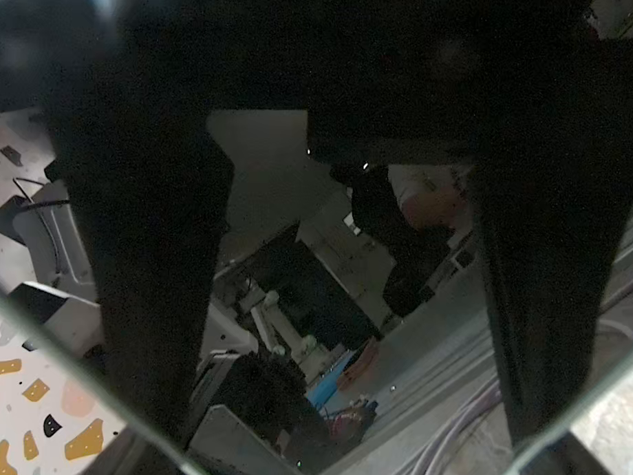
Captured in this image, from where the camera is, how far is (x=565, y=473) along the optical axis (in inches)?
3.17

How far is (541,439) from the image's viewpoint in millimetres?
80

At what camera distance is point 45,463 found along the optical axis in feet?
2.30

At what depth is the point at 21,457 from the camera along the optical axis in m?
0.69

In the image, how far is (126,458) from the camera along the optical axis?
0.09m

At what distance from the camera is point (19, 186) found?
0.346ft

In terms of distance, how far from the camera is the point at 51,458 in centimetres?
70.5

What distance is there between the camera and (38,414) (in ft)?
2.32
